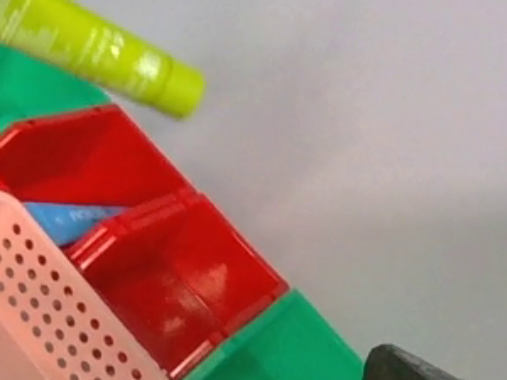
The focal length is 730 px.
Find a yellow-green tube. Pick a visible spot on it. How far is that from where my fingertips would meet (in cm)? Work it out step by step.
Where the fingertips would meet: at (144, 356), depth ≈ 14.9 cm
Yellow-green tube: at (19, 16), depth ≈ 34.5 cm
Forward = object depth − fingertip depth = 34.5 − 14.9 = 19.6 cm
Right of the fingertips ≈ -6.0 cm
Down from the fingertips ≈ -13.9 cm
Total distance = √(forward² + right² + down²) = √(19.6² + (-6.0)² + (-13.9)²) = 24.8 cm
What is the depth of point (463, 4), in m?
0.611
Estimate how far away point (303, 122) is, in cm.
72.4
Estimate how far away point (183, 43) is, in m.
0.798
